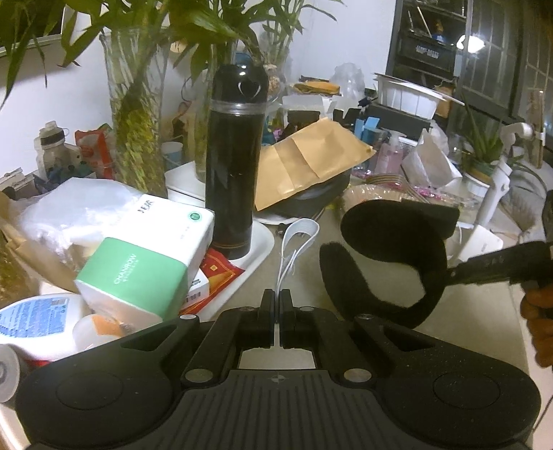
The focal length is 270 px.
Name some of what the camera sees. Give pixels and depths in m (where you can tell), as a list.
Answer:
- tissue pack (147, 261): 0.213 m
- tall black flask (235, 160): 0.299 m
- thin white strap (298, 239)

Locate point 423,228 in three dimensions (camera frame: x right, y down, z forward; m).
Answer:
(0.186, 0.004, 0.303)

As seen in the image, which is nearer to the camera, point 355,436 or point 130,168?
point 355,436

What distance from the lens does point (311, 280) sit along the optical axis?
0.344 meters

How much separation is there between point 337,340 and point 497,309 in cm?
44.4

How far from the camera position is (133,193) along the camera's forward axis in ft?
0.992

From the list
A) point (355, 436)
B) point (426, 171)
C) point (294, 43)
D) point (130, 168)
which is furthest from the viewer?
point (294, 43)

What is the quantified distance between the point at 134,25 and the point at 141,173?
206 millimetres

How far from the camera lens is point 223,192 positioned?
0.317m

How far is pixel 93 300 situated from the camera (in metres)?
0.190

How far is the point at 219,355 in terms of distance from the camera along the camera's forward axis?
2.71 inches

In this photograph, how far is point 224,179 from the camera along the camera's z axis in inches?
12.14

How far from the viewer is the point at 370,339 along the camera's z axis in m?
0.077

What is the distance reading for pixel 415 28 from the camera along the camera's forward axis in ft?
3.051

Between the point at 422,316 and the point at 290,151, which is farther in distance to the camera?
the point at 290,151

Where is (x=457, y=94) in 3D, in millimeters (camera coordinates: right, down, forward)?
(911, -669, 1004)

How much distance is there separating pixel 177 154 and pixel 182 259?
1.625 ft

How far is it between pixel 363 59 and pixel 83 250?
141.9 centimetres
